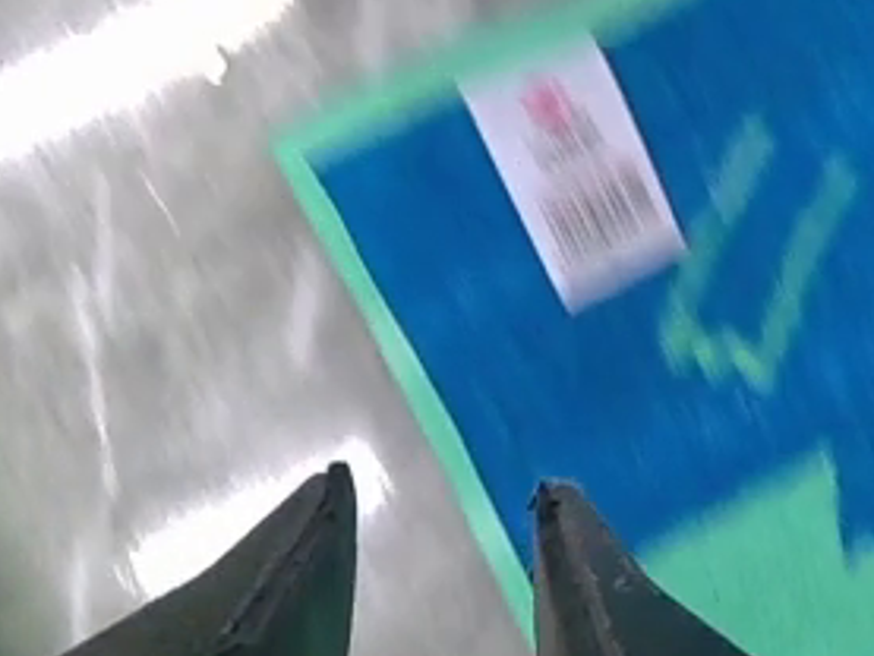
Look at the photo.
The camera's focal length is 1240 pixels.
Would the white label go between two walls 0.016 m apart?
No.
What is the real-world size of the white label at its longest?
0.052 m.
